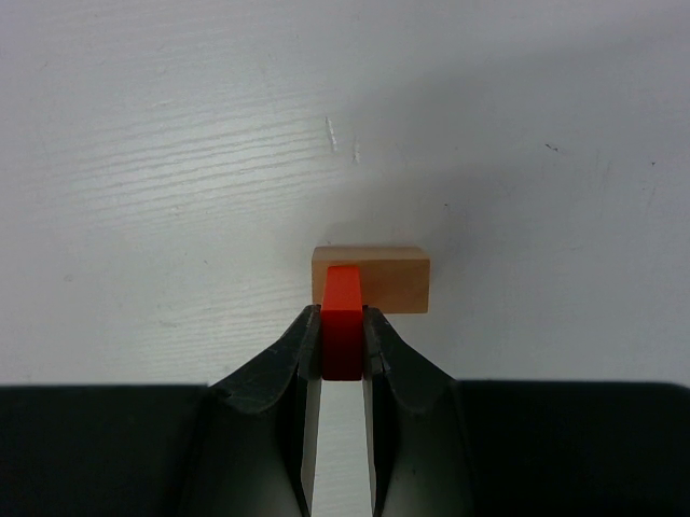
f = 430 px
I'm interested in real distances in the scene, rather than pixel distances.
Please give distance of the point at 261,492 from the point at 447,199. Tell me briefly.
158 millimetres or so.
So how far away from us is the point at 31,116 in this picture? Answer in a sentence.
That's 184 millimetres.
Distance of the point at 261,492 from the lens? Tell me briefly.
60 millimetres or so.
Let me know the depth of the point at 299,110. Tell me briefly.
184 millimetres from the camera.
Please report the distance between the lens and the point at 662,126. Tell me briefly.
Maybe 186 millimetres.
